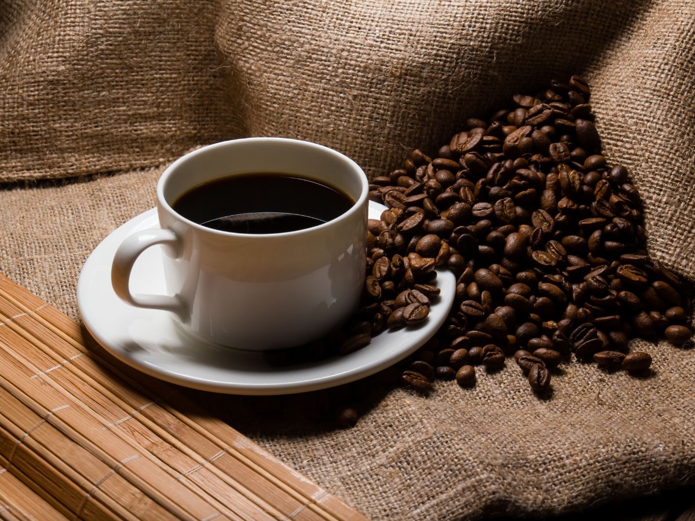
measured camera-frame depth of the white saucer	41.9 centimeters
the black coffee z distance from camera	44.5 centimeters
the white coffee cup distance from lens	40.0 centimeters
